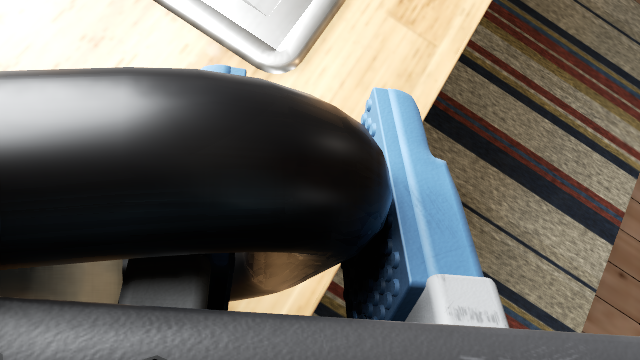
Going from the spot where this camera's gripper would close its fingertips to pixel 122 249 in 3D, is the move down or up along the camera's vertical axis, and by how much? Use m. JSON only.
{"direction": "down", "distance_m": 0.018}

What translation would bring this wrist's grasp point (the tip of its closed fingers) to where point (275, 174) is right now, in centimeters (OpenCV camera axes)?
(0.0, 0.9, -6.7)

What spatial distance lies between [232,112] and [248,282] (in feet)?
0.407

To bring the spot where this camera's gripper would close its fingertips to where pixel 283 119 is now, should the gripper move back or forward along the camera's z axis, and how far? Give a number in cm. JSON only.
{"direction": "back", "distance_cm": 6.6}

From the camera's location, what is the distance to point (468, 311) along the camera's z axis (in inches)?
3.16

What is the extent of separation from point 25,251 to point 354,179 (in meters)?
0.040

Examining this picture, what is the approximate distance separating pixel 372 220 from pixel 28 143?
47 mm

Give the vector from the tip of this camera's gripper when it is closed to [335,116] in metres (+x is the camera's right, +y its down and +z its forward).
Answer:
(0.008, 0.001, -0.057)

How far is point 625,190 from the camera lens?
4.918ft

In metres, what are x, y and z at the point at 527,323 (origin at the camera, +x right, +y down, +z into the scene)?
(0.510, 0.353, 1.320)

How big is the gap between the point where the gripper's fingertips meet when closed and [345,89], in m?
0.233

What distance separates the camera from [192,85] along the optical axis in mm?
63

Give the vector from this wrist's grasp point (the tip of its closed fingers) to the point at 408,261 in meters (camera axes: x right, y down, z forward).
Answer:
(0.020, 0.023, -0.044)

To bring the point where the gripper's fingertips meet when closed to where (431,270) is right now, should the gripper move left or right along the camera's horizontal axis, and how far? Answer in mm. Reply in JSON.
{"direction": "right", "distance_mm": 23}

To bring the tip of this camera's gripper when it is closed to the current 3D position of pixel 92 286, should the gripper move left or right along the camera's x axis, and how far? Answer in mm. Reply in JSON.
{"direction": "left", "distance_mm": 58}

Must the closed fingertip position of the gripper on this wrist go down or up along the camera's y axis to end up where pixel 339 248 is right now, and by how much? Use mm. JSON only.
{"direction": "down", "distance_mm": 20}

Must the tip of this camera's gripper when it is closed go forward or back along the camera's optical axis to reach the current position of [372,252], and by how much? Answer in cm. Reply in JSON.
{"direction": "back", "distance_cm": 2.7}

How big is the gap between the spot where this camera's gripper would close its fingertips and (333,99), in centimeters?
22.7

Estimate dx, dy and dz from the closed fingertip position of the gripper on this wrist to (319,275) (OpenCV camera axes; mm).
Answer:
(5, 66, 187)

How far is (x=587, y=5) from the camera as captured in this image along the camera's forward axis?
1.665 m
